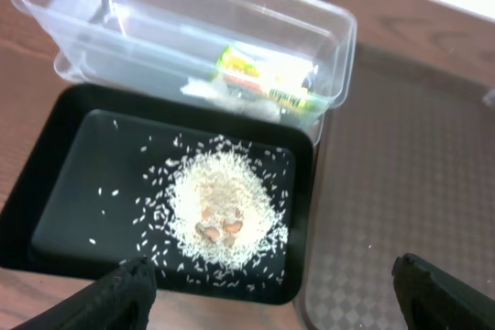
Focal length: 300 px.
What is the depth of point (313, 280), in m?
0.321
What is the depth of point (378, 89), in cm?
43.9
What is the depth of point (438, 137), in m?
0.429
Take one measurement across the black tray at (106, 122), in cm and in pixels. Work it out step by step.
Actual span: about 27.1 cm
Opposite edges: (22, 172), (307, 212)
Span in pixels = sqrt((307 - 22)^2 + (212 - 172)^2) = 288 px
